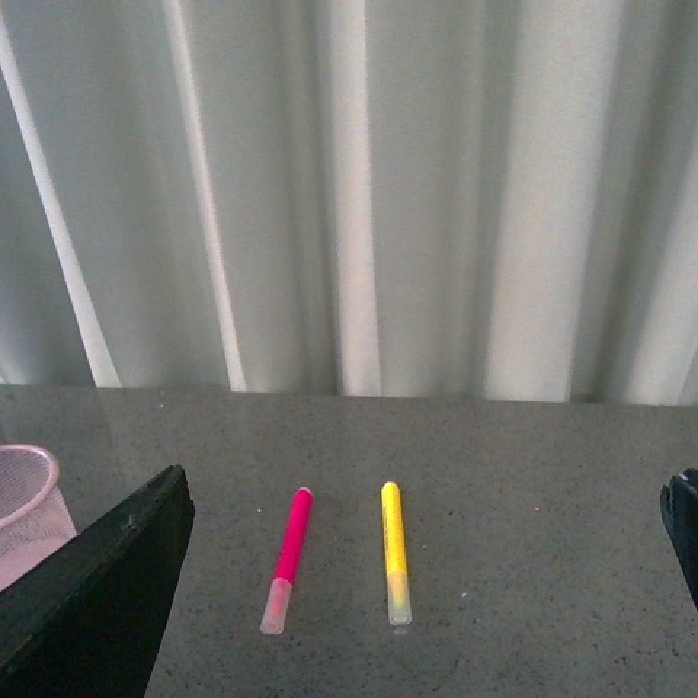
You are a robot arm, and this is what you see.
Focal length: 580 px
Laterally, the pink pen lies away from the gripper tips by 2.9 inches to the left.
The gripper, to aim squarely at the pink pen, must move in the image down.
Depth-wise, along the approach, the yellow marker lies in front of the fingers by 9.3 inches.
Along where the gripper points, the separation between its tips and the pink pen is 8.4 inches.
